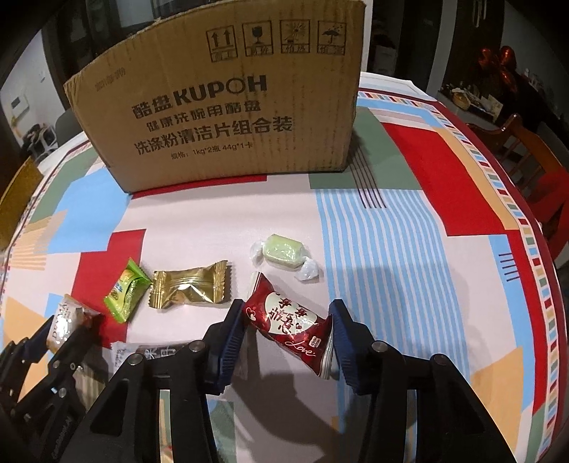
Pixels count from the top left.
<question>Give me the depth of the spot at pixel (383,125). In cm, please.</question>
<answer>24.1 cm</answer>
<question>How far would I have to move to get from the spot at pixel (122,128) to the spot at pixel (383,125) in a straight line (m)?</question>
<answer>0.294 m</answer>
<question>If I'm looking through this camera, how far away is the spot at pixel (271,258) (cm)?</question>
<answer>13.9 cm</answer>
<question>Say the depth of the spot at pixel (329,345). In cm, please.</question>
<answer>9.6 cm</answer>
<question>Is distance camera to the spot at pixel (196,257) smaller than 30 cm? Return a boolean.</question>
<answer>true</answer>
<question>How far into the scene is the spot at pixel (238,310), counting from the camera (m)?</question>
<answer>0.101 m</answer>
